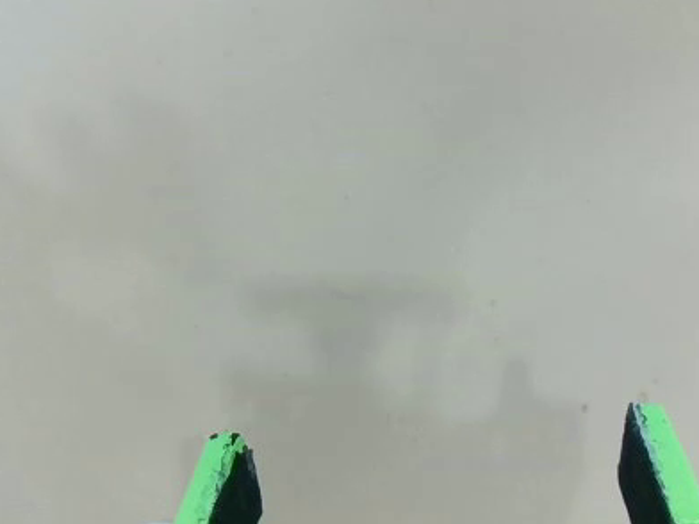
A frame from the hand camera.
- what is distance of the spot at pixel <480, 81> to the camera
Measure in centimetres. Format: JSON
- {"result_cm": 26.8}
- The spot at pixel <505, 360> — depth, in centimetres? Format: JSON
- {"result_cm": 25.4}
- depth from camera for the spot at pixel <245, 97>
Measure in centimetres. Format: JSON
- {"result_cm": 26.3}
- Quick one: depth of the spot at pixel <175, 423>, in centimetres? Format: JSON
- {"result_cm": 24.5}
